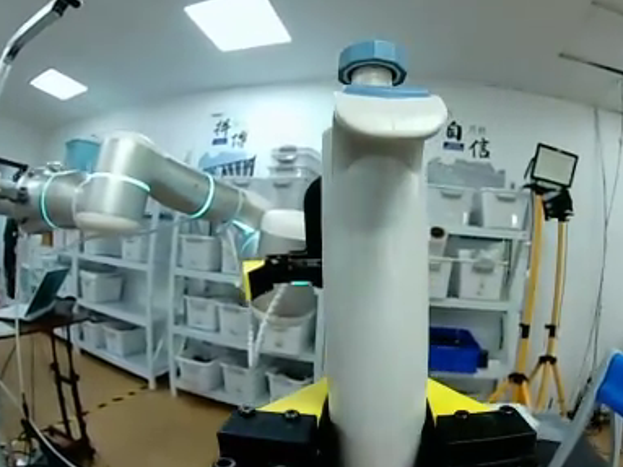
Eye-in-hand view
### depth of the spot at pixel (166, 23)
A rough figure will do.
202 cm

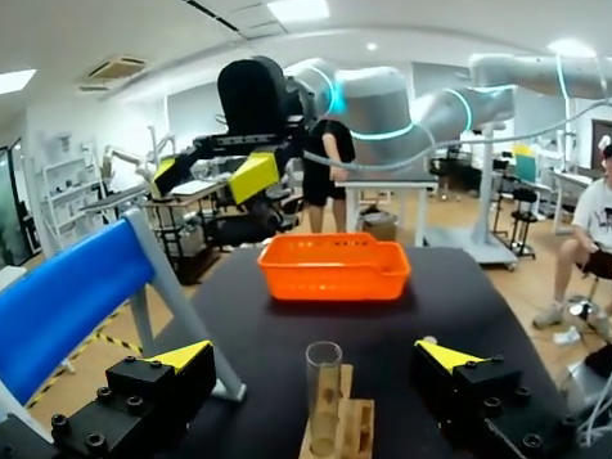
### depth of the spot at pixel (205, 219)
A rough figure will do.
263 cm

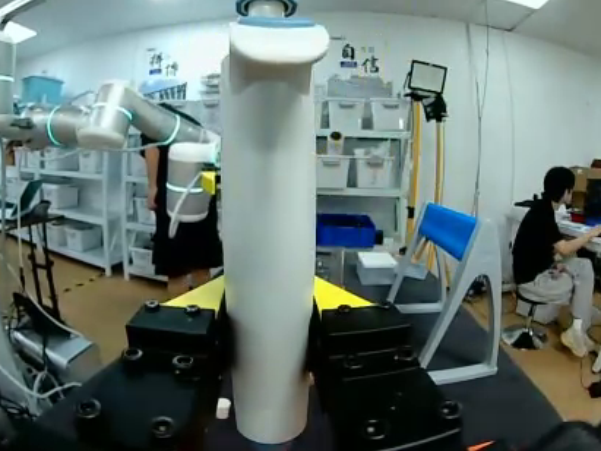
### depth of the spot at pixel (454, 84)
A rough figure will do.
244 cm

